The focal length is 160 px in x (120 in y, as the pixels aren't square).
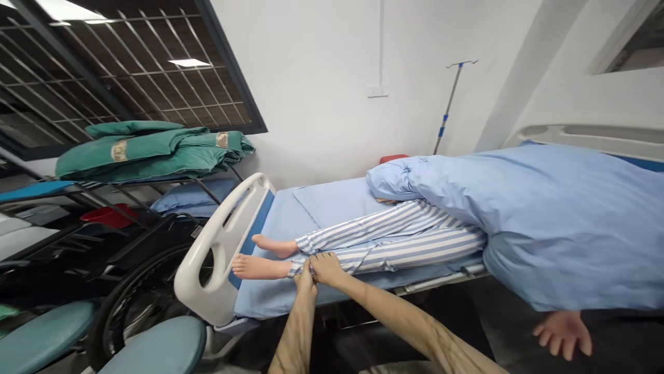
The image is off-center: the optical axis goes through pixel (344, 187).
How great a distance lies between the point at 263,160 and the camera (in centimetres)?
203.2

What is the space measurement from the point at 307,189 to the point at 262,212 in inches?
15.19

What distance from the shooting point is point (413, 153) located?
5.820ft

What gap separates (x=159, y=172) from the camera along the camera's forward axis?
3.220ft

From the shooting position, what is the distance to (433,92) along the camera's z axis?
1.316 metres

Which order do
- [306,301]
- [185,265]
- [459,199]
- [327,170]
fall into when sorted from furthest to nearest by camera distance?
[327,170]
[459,199]
[185,265]
[306,301]

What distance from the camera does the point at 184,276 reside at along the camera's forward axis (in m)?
0.413

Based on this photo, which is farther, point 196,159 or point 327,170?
point 327,170

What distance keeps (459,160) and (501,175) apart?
179 millimetres

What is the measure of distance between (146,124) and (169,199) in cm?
75.1

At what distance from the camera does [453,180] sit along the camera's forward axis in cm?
58.8

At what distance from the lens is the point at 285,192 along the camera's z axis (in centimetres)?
121.4

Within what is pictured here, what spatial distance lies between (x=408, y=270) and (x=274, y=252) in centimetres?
52.6

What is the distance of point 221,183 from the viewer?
1474mm

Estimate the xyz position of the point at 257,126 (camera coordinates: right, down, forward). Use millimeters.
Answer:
(-737, -678, 1361)

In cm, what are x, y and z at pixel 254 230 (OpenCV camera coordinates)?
(-42.8, 27.1, 77.1)

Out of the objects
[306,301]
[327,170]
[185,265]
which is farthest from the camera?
[327,170]

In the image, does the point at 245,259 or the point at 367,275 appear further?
the point at 367,275

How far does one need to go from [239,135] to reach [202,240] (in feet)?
3.712

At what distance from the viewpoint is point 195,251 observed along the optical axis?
460 mm

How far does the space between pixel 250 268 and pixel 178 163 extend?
93.1cm

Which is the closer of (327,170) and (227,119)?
(227,119)

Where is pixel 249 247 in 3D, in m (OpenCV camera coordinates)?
(-0.415, 0.345, 0.704)
